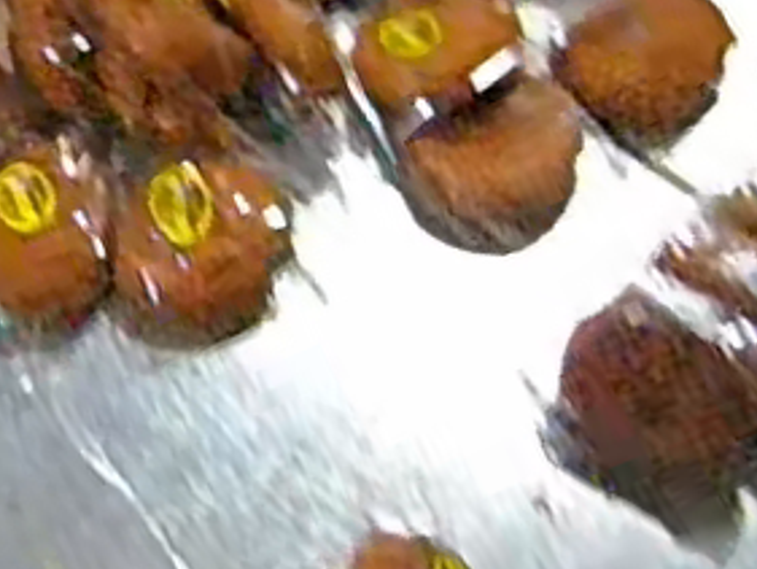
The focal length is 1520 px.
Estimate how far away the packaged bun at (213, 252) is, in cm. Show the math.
Endpoints: (202, 158), (202, 348)
Physical size ≈ 10.1 cm
Apparent size = 348 − 158 = 190 px
Depth = focal length × physical size / apparent size = 1520 × 10.1 / 190 = 80.8 cm
